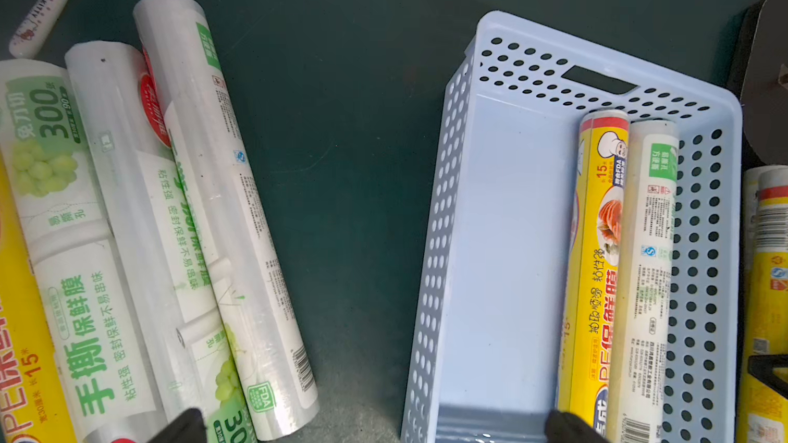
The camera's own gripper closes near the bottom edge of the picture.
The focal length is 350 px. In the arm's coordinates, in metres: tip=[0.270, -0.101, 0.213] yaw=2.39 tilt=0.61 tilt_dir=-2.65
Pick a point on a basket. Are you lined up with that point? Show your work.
Basket: pixel (533, 77)
Spot straight below the gripper: (329, 329)
Gap right in the picture ≈ 0.172 m
Gap up in the picture ≈ 0.202 m
Picture right, in the arm's axes = (cos(yaw), sin(yaw)) = (cos(2.39), sin(2.39)) = (-0.731, 0.683)
Picture up, in the arm's axes = (-sin(yaw), cos(yaw)) = (-0.683, -0.731)
Move = gap right · picture right + gap up · picture up = 0.172 · (-0.731, 0.683) + 0.202 · (-0.683, -0.731) = (-0.264, -0.030) m
Goal = tip + move = (0.270, -0.101) + (-0.264, -0.030) = (0.006, -0.131) m
Length of the move = √((-0.264)² + (-0.030)²) = 0.266 m
Lined up (within 0.02 m)? 0.266 ≥ 0.02, so no
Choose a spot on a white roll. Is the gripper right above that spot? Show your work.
White roll: pixel (200, 121)
Spot straight below the gripper: (329, 329)
Gap right in the picture ≈ -0.092 m
Gap up in the picture ≈ 0.141 m
Picture right, in the arm's axes = (cos(yaw), sin(yaw)) = (cos(2.39), sin(2.39)) = (-0.731, 0.683)
Picture up, in the arm's axes = (-sin(yaw), cos(yaw)) = (-0.683, -0.731)
Move = gap right · picture right + gap up · picture up = -0.092 · (-0.731, 0.683) + 0.141 · (-0.683, -0.731) = (-0.029, -0.166) m
Goal = tip + move = (0.270, -0.101) + (-0.029, -0.166) = (0.241, -0.267) m
Length of the move = √((-0.029)² + (-0.166)²) = 0.169 m
Lined up (within 0.02 m)? 0.169 ≥ 0.02, so no
